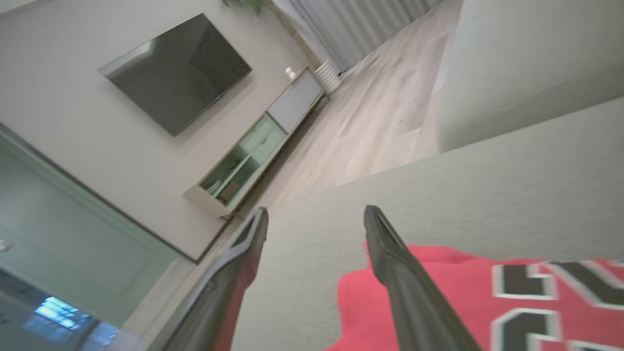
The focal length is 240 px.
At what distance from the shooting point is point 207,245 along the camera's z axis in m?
2.157

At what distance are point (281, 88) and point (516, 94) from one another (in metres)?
2.904

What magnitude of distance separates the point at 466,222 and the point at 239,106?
2694 millimetres

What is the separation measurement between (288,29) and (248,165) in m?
1.956

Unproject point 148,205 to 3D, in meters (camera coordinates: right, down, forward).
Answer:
(-1.335, 0.090, 1.934)

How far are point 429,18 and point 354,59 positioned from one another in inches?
50.41

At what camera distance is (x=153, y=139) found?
2030mm

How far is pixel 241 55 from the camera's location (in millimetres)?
2681

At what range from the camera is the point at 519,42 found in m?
0.412

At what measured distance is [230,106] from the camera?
2.499 metres

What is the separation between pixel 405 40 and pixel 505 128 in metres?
2.669

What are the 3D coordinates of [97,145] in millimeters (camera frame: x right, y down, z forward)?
(-1645, -379, 1788)

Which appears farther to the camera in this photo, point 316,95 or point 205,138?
point 316,95

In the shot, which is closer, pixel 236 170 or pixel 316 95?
pixel 236 170

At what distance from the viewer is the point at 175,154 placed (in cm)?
212.0

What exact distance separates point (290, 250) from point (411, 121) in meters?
1.107

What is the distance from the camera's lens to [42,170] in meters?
1.700

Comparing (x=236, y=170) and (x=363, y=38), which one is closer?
(x=236, y=170)

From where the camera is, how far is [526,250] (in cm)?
18.1

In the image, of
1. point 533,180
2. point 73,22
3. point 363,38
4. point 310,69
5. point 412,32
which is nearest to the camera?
point 533,180

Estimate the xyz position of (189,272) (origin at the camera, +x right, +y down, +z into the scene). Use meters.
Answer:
(-1.056, 0.668, 2.056)

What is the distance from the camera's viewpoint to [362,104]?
2019mm

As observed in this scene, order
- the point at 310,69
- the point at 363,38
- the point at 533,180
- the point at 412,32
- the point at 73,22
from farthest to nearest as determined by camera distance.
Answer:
the point at 363,38
the point at 310,69
the point at 412,32
the point at 73,22
the point at 533,180
